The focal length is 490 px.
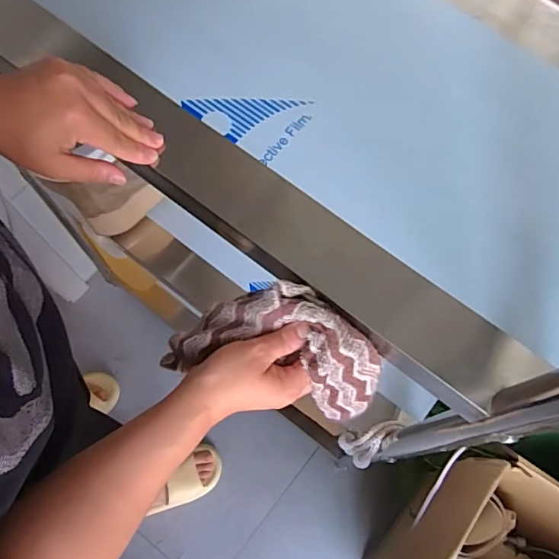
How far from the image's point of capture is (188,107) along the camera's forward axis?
0.453 meters

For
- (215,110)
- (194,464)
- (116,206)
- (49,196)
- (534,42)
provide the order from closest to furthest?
(215,110), (534,42), (116,206), (49,196), (194,464)

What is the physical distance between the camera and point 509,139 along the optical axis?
462 mm

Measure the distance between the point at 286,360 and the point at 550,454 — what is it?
23.54 inches

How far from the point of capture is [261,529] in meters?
1.156

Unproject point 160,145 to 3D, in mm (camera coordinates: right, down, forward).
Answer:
(-101, -107, 432)

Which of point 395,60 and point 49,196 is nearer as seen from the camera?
point 395,60

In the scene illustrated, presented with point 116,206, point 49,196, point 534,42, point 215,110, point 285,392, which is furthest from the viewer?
point 49,196

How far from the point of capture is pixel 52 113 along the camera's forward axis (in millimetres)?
359

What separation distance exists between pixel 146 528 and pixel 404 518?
2.022 ft

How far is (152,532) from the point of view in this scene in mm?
1071

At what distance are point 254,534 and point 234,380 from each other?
977mm

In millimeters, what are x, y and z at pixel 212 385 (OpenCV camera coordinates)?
(-50, 81, 354)

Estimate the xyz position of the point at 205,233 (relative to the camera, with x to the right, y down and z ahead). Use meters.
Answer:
(-0.119, -0.065, 0.795)

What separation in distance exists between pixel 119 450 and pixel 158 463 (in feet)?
0.096

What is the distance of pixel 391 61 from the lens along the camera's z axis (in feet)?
1.611

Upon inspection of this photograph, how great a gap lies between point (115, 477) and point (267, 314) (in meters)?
0.160

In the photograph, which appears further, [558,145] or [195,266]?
[195,266]

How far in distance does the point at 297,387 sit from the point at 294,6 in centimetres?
37.2

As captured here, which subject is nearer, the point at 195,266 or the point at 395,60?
the point at 395,60

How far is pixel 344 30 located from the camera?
1.655 feet

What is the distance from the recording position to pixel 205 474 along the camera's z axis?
1083 millimetres

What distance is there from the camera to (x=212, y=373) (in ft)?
1.176
